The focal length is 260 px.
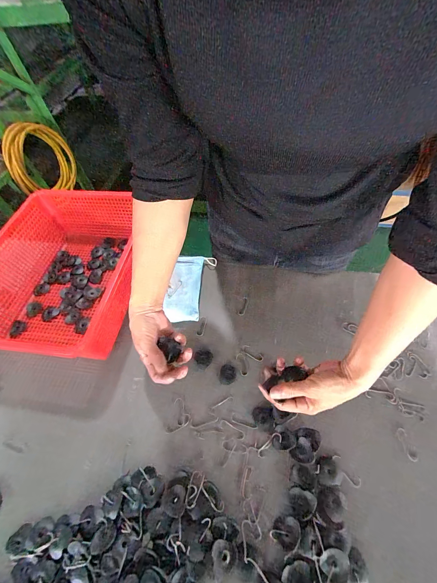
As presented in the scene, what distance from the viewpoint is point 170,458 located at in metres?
0.41

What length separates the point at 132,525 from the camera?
361 millimetres

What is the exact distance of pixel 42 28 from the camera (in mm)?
1373

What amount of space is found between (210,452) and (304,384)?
0.631ft

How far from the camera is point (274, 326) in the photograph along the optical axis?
0.52 metres

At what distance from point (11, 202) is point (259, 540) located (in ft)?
5.24

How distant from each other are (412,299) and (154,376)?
34.5 cm

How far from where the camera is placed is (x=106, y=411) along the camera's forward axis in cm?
45.0

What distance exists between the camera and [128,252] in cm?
48.5

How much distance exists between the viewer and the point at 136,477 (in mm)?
396

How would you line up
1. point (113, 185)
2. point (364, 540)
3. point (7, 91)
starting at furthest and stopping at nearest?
1. point (113, 185)
2. point (7, 91)
3. point (364, 540)

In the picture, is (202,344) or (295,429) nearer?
(295,429)

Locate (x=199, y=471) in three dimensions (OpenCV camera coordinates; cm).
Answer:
(-2.8, 27.2, 39.4)

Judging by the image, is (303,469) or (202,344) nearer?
(303,469)

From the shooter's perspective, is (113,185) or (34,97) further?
(113,185)

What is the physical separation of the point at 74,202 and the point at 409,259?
2.534 ft

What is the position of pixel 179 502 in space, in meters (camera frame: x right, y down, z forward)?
(-0.055, 0.300, 0.373)

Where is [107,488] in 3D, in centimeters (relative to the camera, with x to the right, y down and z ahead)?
(-16.6, 29.5, 39.2)

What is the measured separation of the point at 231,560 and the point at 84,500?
0.732 feet

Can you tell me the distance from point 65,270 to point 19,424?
342 millimetres

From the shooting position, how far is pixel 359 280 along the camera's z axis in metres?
0.54

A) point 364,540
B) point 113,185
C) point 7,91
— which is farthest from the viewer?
point 113,185

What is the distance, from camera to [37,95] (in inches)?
52.35
